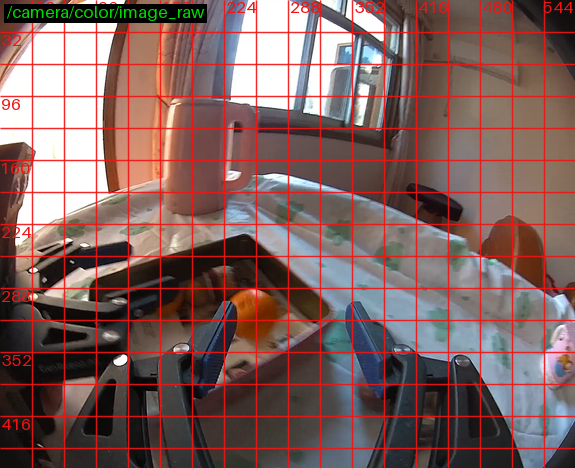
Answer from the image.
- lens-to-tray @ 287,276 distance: 223 mm
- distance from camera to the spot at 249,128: 323 mm
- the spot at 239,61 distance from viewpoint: 872 mm
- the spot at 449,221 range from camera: 1874 mm
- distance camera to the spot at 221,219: 372 mm
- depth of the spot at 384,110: 1711 mm
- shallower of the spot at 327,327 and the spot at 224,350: the spot at 224,350
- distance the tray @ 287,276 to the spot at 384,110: 2232 mm
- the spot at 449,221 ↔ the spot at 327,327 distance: 2396 mm
